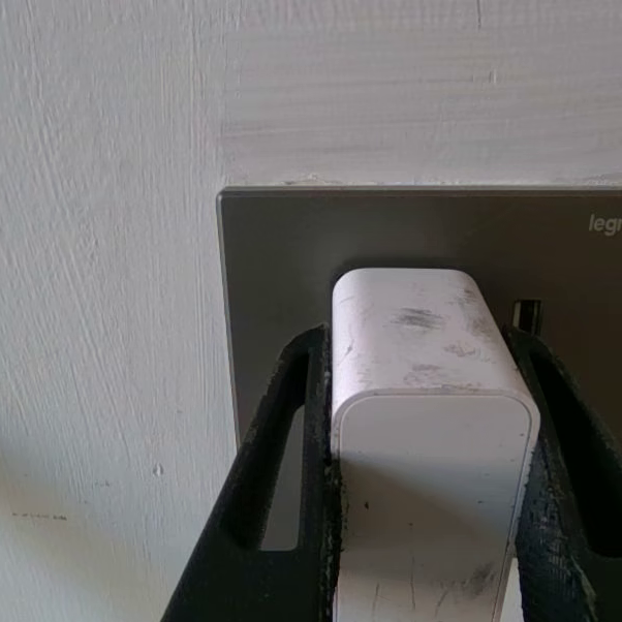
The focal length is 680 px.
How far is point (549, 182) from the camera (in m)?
0.140
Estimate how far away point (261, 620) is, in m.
0.069
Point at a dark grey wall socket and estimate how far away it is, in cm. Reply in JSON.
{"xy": [441, 239], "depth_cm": 13.4}
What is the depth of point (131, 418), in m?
0.160
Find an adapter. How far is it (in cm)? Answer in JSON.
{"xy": [433, 456], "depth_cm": 9.6}
